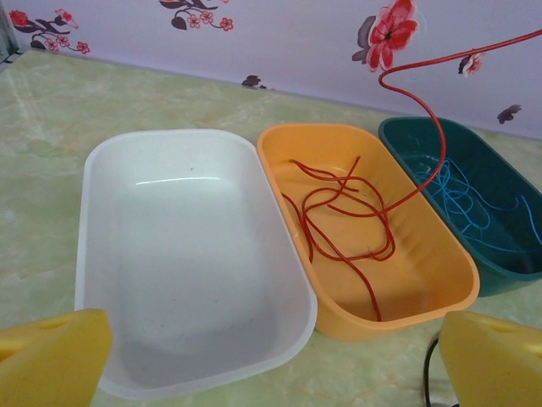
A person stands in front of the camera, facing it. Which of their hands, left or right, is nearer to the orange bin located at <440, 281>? left
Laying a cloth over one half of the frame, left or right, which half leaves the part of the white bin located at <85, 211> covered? left
